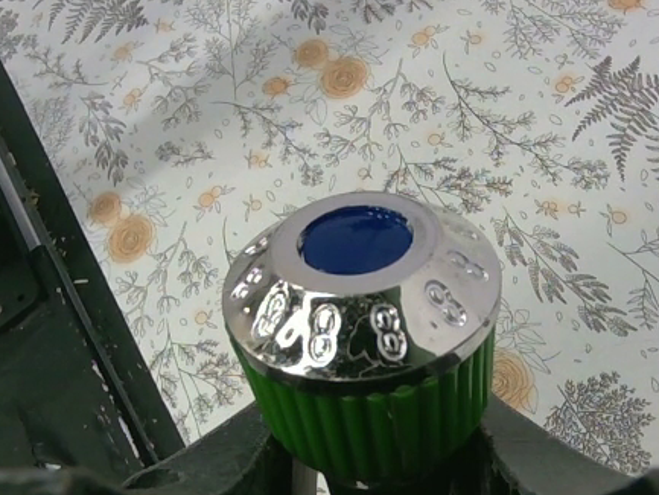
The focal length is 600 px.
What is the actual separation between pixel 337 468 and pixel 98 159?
1.568 ft

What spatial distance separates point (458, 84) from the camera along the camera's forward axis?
1.414ft

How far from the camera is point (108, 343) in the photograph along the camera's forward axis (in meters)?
0.434

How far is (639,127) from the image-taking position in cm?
37.2

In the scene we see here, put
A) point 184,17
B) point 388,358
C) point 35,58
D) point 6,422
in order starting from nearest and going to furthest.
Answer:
point 388,358
point 6,422
point 184,17
point 35,58

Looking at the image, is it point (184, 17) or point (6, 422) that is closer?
point (6, 422)

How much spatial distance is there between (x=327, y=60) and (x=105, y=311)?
0.254 metres

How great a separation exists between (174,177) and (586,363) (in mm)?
329

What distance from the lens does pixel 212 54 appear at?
0.523m

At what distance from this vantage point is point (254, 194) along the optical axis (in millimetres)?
445

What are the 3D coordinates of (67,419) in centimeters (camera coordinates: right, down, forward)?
(-17.5, 11.6, 40.9)

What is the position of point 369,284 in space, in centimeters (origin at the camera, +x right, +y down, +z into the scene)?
(0.5, 0.5, 7.7)

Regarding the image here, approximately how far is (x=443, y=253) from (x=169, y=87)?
48.4cm

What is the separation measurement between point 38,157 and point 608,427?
49.5cm

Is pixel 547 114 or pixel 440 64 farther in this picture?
pixel 440 64

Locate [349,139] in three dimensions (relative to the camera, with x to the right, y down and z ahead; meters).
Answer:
(0.015, -0.078, 0.440)

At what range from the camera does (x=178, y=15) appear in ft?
1.827

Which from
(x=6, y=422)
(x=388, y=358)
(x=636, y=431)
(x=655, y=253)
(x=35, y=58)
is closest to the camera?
(x=388, y=358)

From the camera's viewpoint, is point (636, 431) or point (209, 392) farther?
point (209, 392)

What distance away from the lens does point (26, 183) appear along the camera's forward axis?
0.530 metres

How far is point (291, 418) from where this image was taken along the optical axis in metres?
0.082

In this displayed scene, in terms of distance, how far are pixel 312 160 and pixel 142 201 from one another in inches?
5.46

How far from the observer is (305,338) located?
0.251 feet
